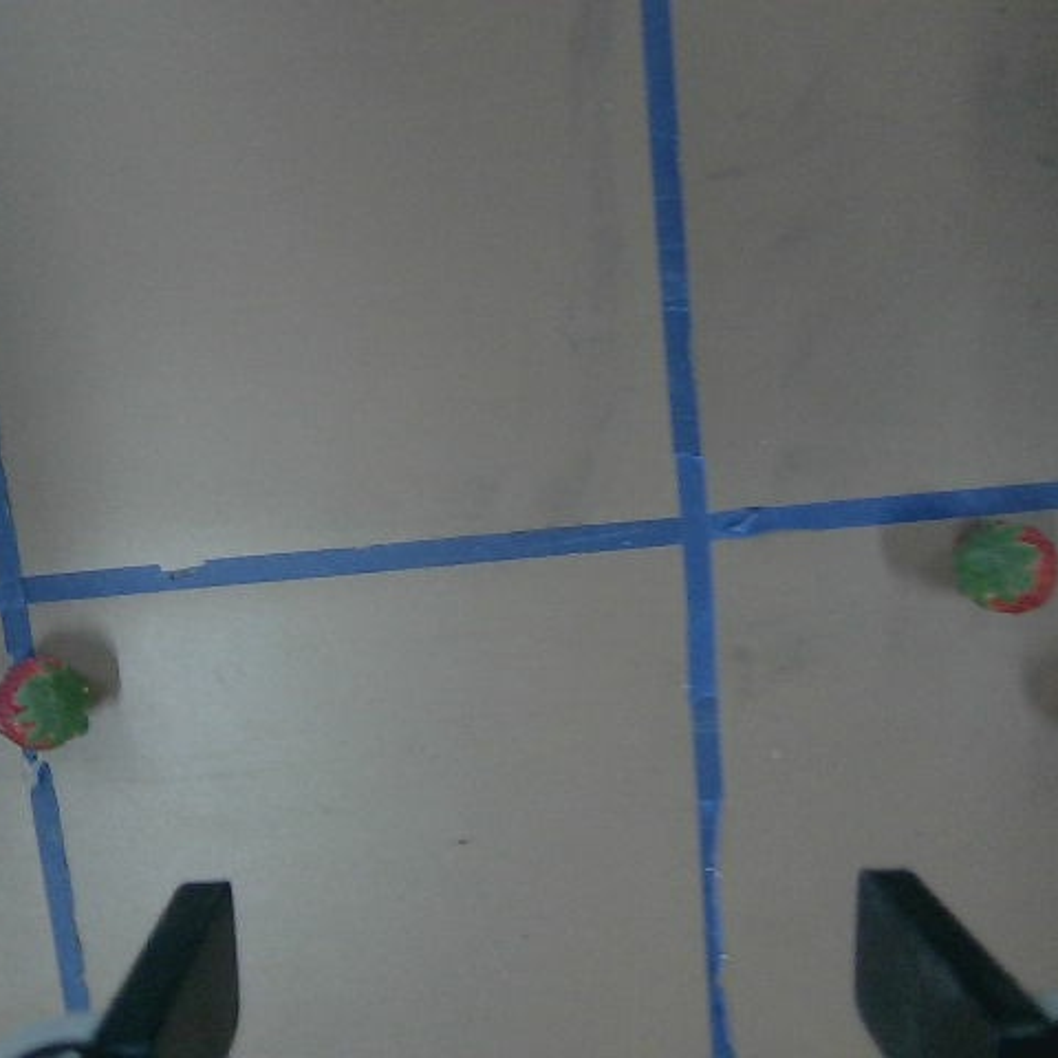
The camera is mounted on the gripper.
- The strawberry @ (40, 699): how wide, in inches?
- 1.2 inches
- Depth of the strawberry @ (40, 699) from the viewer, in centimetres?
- 33.8 centimetres
